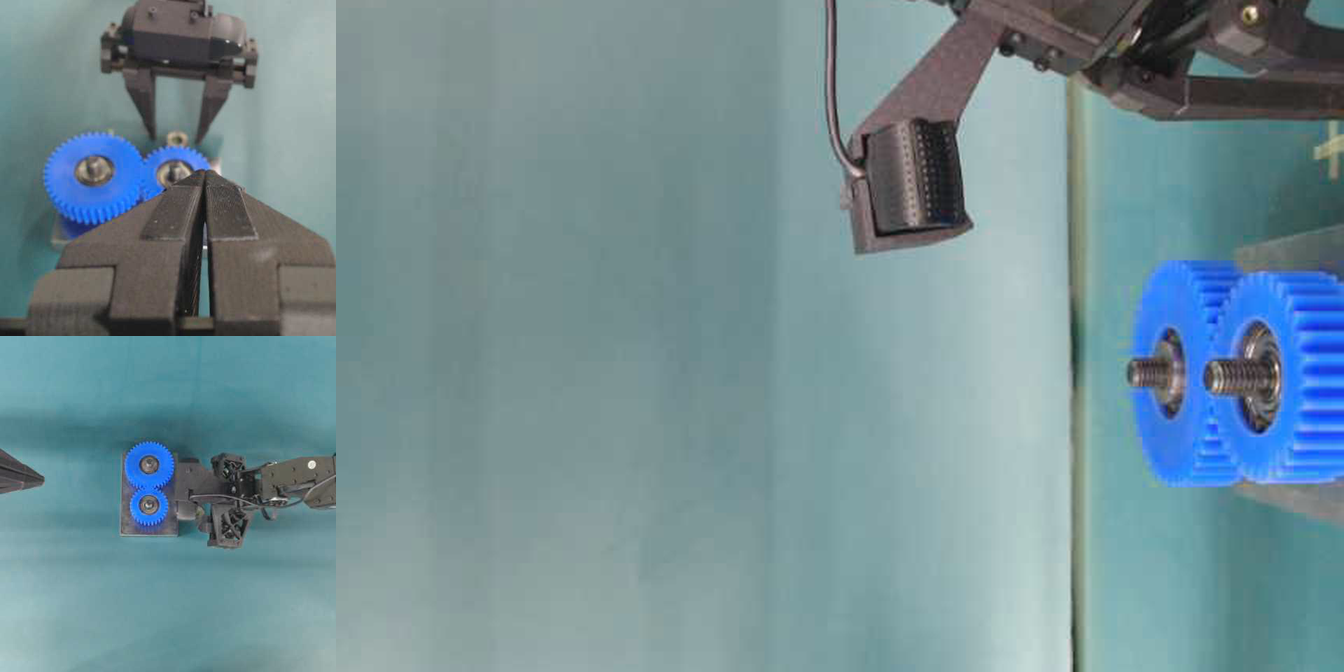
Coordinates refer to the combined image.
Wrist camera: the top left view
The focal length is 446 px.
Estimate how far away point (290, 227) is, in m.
0.101
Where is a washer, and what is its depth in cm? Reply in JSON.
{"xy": [177, 138], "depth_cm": 48.7}
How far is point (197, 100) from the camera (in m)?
0.524
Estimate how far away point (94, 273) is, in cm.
8.3
